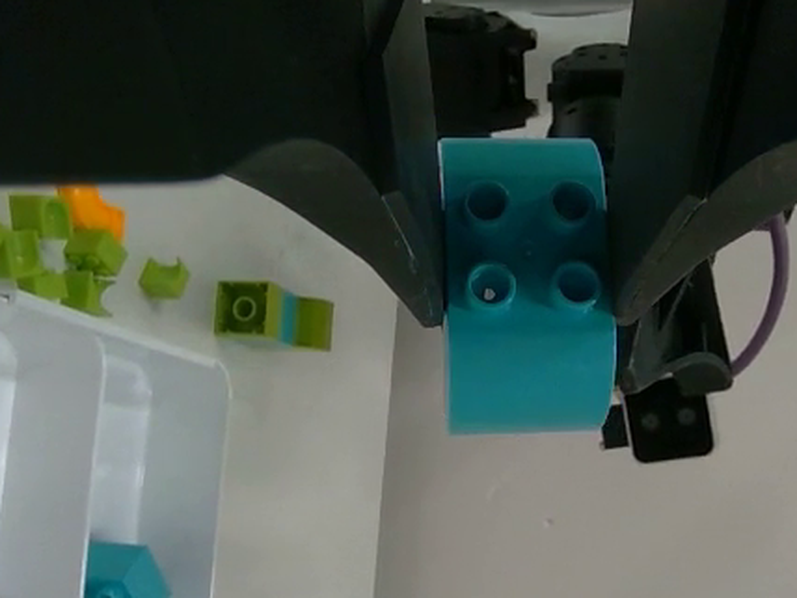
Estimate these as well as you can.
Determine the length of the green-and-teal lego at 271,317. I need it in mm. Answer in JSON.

{"value_mm": 71}

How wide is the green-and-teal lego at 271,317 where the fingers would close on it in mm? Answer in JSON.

{"value_mm": 34}

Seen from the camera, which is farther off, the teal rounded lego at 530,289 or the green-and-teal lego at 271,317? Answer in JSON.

{"value": "green-and-teal lego"}

